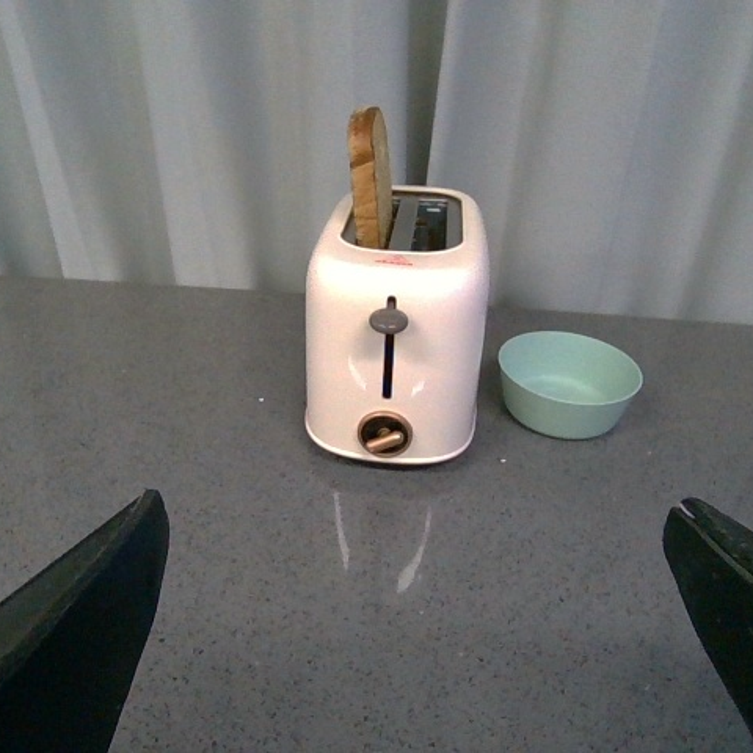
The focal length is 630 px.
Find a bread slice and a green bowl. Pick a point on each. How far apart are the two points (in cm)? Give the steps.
Bread slice: at (371, 156), depth ≈ 43.1 cm
Green bowl: at (570, 385), depth ≈ 58.5 cm
Offset in the image plane ≈ 24.7 cm
Depth offset = 58.5 - 43.1 = 15.4 cm
Distance = √(offset in the image plane² + depth offset²) = √(24.7² + 15.4²) = 29.1 cm
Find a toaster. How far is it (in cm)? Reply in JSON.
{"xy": [396, 339], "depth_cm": 40.4}
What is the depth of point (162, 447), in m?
0.498
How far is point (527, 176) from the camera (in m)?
0.655
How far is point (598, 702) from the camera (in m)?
0.320
